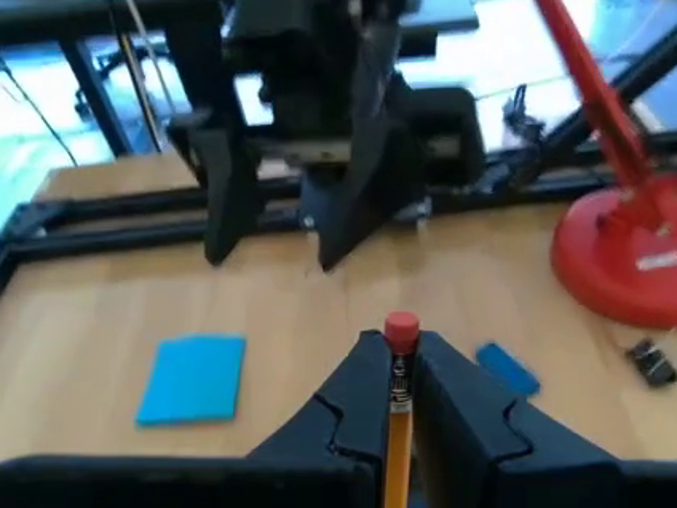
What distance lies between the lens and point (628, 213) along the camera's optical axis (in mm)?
398

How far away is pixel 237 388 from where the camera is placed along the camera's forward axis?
0.394m

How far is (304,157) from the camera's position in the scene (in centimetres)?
31.6

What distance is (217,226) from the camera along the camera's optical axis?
0.880 feet

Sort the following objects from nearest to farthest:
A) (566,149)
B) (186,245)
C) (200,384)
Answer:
(200,384) → (566,149) → (186,245)

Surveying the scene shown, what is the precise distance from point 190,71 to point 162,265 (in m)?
0.377

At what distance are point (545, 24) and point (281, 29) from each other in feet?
0.792

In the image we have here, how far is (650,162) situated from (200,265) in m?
0.394

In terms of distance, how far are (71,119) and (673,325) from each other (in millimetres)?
2829

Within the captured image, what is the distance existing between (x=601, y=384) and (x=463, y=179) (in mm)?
193

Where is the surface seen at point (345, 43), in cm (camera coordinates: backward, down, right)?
(-27.0, -10.9, 0.4)

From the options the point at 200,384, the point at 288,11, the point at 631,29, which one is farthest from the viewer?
the point at 631,29

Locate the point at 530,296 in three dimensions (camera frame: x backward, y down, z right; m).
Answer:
(-0.428, 0.035, 0.161)

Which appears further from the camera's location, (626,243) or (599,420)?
(626,243)

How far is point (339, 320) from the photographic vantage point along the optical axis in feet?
1.430

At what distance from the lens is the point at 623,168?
0.384 meters

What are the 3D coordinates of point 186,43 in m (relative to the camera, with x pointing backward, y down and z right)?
(-0.723, -0.290, -0.210)

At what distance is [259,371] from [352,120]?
218 mm

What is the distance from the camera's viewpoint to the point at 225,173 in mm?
287

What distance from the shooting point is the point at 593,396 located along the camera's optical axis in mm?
357

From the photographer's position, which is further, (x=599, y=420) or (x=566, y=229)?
(x=566, y=229)

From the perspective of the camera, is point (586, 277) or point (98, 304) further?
point (98, 304)

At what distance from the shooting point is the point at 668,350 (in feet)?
1.226
